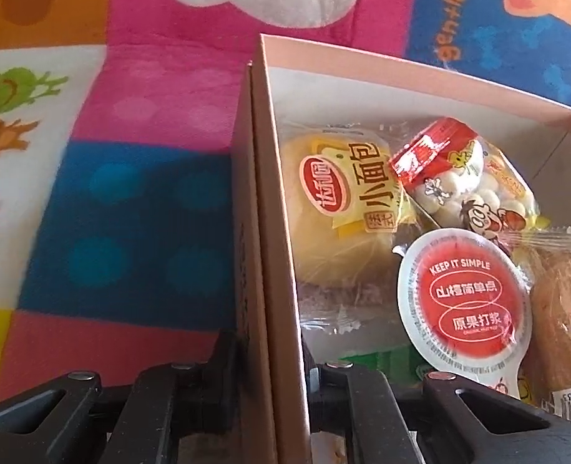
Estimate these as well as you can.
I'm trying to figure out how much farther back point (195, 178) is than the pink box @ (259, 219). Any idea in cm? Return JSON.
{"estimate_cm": 8.6}
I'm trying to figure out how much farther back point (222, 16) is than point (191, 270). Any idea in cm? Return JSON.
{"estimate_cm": 8.7}
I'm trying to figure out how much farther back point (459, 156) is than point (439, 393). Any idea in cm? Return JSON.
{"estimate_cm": 10.4}
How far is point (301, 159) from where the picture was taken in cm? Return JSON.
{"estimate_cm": 18.1}
